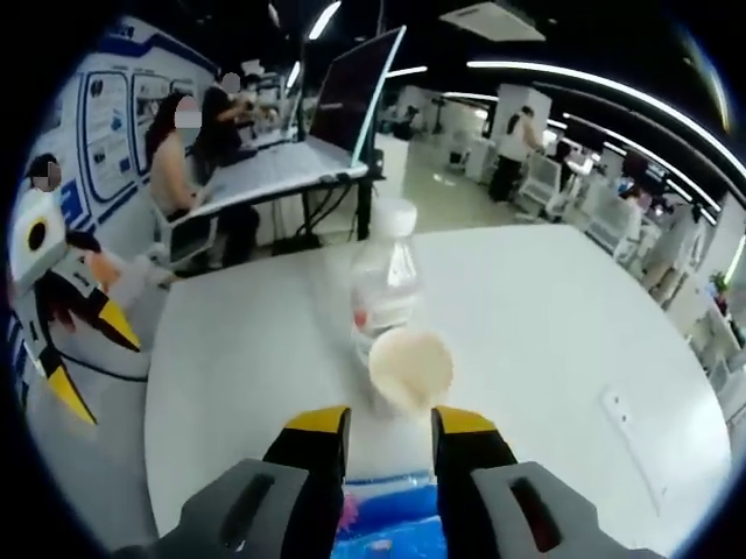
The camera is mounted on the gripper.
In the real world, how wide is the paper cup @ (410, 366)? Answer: 0.065 metres.
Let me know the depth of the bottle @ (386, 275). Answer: 0.177 metres.
